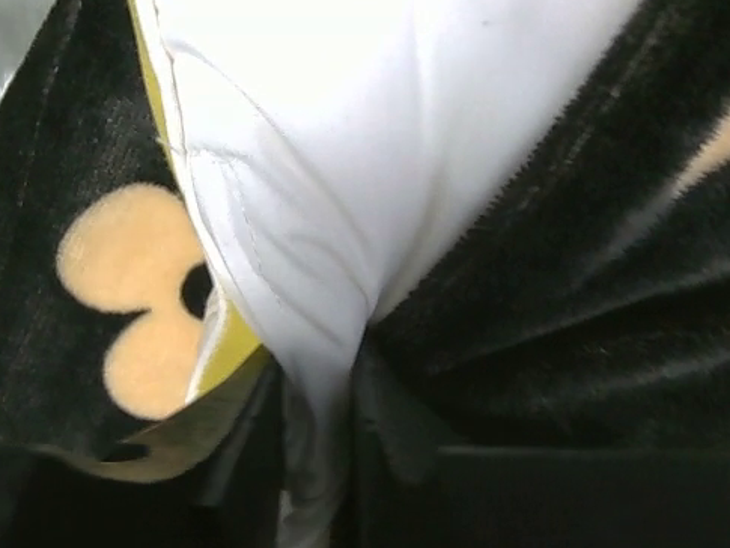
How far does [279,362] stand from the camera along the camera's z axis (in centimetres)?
12.2

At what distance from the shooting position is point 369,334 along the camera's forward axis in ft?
0.47

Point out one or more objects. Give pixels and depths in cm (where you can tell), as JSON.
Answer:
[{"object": "tan flower", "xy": [134, 298], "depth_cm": 18.8}, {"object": "soft white quilted pillow", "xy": [375, 65], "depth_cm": 13.7}, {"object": "yellow band", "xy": [228, 348]}, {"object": "black velvety flowered pillowcase", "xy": [601, 336], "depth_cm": 15.8}]

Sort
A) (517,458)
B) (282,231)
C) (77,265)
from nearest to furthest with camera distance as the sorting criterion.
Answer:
(517,458)
(282,231)
(77,265)

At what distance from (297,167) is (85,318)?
0.10 m

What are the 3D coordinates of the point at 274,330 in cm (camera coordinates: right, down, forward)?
(-2.0, 1.2, 13.0)

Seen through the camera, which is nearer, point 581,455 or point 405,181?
point 581,455

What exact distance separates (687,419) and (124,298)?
16.8 centimetres

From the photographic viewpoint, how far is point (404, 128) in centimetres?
14.1

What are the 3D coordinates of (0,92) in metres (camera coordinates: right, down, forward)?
(-0.107, -0.053, 0.168)

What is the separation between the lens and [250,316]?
5.06 inches

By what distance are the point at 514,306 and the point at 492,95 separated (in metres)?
0.05

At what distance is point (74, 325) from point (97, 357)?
0.01 m

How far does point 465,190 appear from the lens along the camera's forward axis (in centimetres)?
14.9

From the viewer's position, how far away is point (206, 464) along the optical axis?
0.227 ft

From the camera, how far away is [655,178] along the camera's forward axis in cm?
15.1

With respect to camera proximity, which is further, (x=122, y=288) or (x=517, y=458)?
(x=122, y=288)

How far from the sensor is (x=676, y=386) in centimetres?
15.6
